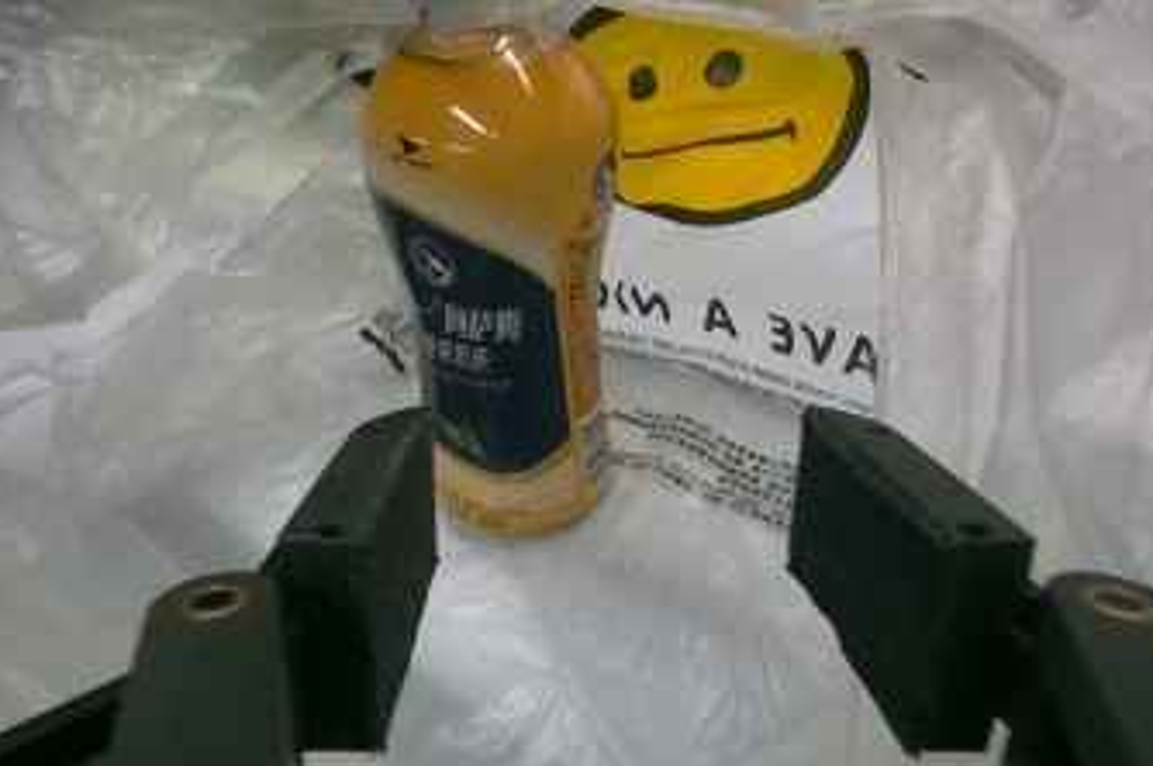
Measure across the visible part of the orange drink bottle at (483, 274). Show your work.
Actual span: about 4.9 cm
Opposite edges: (397, 271), (597, 278)
Span in the image = sqrt((597 - 397)^2 + (278 - 271)^2) = 200 px
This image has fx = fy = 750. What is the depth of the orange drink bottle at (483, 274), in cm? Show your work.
Depth = focal length * actual span / span in the image = 750 * 4.9 / 200 = 18.4 cm
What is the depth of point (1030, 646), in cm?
6.9
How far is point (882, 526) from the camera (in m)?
0.084
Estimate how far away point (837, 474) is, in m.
0.094
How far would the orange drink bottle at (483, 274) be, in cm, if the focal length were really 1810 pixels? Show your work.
Depth = focal length * actual span / span in the image = 1810 * 4.9 / 200 = 44.3 cm
